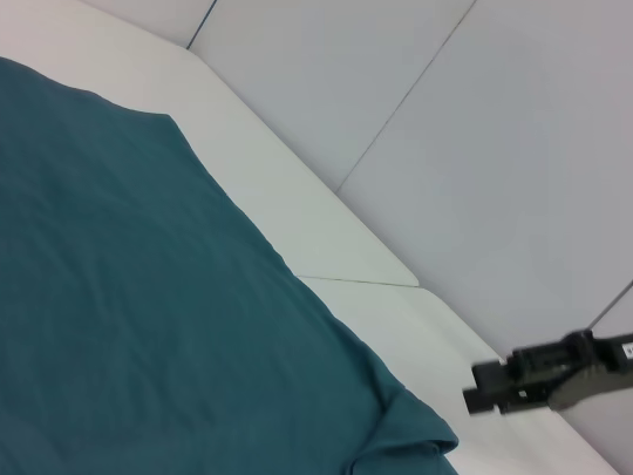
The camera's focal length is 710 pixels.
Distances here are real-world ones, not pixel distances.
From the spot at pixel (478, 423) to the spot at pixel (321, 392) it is 21.5cm.
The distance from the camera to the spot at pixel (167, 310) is 48.2cm.
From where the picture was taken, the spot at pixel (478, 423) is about 66.8cm away.
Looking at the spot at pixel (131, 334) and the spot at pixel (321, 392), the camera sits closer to the spot at pixel (131, 334).
